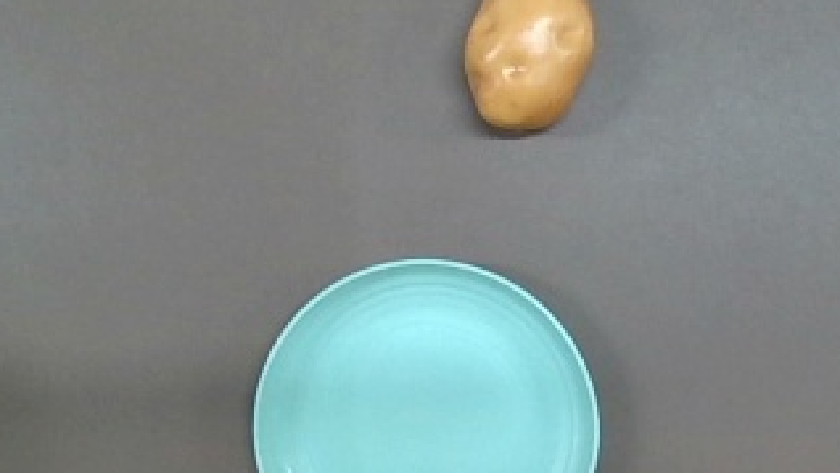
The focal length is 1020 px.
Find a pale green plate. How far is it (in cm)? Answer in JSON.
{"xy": [429, 432], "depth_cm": 59.4}
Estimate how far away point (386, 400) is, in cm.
59.1
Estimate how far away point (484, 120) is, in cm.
58.3
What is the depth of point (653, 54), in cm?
57.9
